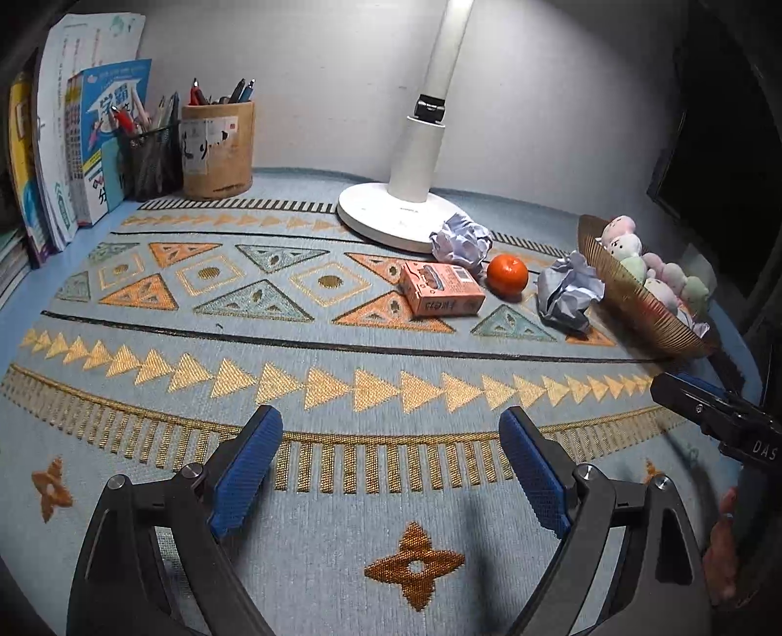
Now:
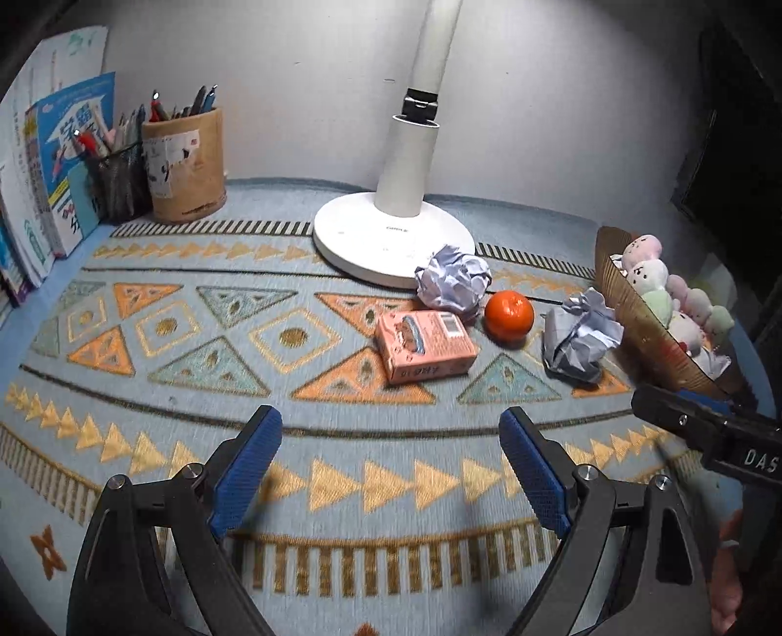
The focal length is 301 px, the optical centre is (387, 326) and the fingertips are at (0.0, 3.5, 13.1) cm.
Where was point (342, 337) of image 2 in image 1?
[372, 283]
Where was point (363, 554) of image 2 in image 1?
[406, 450]
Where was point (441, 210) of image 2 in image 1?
[444, 199]
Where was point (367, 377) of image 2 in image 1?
[396, 311]
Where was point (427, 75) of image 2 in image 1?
[437, 83]
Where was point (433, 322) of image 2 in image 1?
[448, 271]
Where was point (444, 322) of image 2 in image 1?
[456, 272]
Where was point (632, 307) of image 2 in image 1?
[611, 271]
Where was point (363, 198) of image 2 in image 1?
[377, 187]
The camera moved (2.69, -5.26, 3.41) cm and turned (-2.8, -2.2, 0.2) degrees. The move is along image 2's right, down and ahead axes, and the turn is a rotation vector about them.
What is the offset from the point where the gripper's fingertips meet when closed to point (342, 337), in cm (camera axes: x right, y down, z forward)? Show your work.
Match in image 1: (372, 283)
Lens distortion: small
With the camera's turn undone = (372, 283) rotated by (2.8, 2.2, -0.2) degrees = (383, 268)
Shift in y = 268 - 337 = -69 px
Pixels from centre = 268 - 326 = -58 px
Depth = (focal length × move down - pixels from centre × move ahead) / shift = (301 × (-5.26) - (-58) × 3.41) / (-69) = (-1583.26 - (-197.78)) / (-69) = -1385.48 / (-69) = 20.1 cm
Right of the camera = (x - centre x) × depth / focal length = (342 - 387) × 20.1 / 301 = -3.0 cm
Down from the camera = (y - centre y) × depth / focal length = (337 - 326) × 20.1 / 301 = 0.7 cm
From the fingertips = (right, down, depth) - fingertips = (-3.0, 0.7, 20.1) - (0.0, 3.5, 13.1) = (-3.0, -2.8, 7.0) cm
Between the fingers? no
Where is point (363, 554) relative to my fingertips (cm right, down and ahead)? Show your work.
Match in image 1: (406, 450)
Lens distortion: too large to triangulate
Depth by eye ≈ 11.3 cm
Right of the camera ≈ -1.2 cm
Down from the camera ≈ 10.8 cm
From the fingertips = (right, down, depth) - fingertips = (-1.2, 10.8, 11.3) - (0.0, 3.5, 13.1) = (-1.2, 7.3, -1.8) cm
Between the fingers? no
